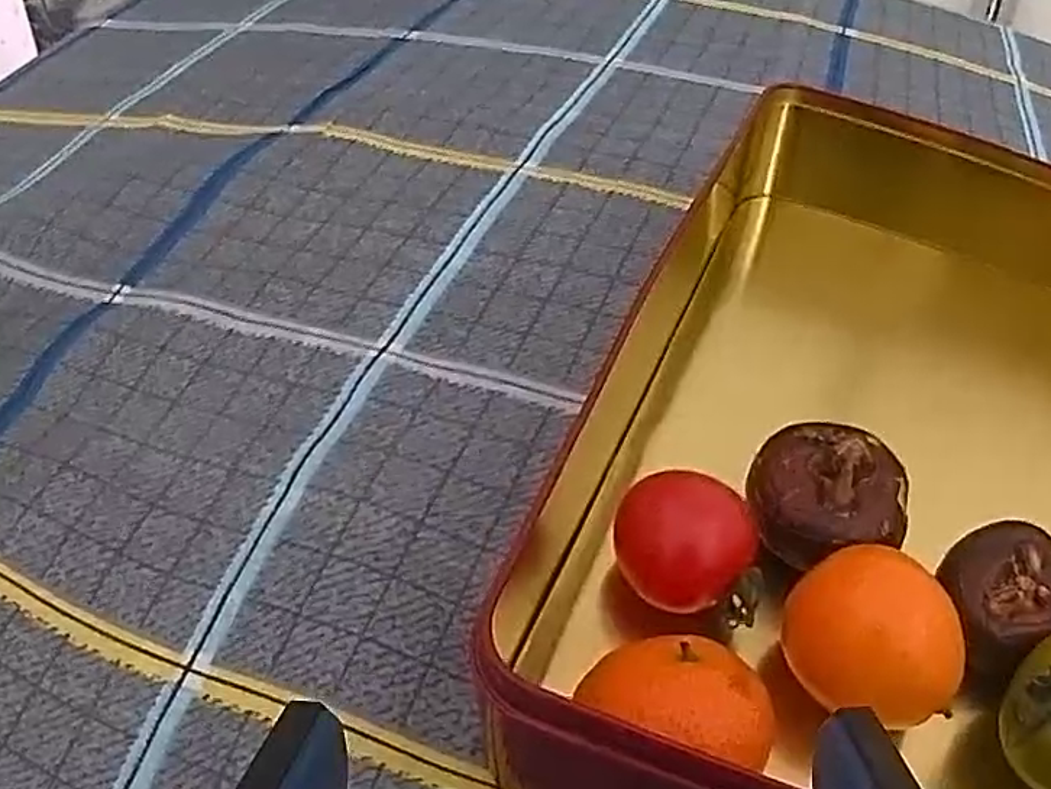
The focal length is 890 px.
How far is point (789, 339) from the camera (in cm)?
26.4
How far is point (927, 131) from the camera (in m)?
0.268
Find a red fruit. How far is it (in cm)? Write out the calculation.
Location: (681, 527)
Edges: (613, 534), (755, 550)
Apparent span = √((755 - 613)² + (550 - 534)²) = 143 px
Physical span ≈ 3.1 cm
Distance = focal length · physical span / apparent span = 890 · 3.1 / 143 = 19.3 cm
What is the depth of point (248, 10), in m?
0.425
